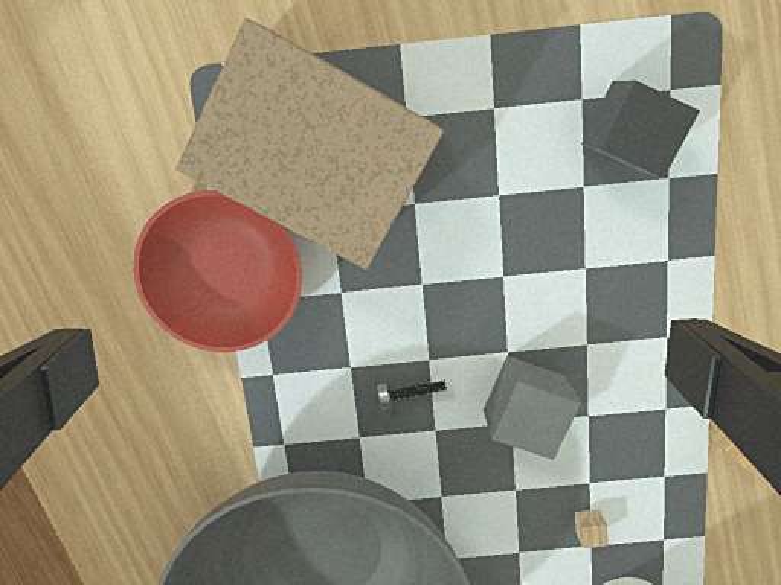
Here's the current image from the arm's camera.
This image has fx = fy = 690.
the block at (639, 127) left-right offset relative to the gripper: 13.4 centimeters right
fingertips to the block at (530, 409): 28.8 centimeters
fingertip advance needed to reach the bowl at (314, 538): 27.1 centimeters
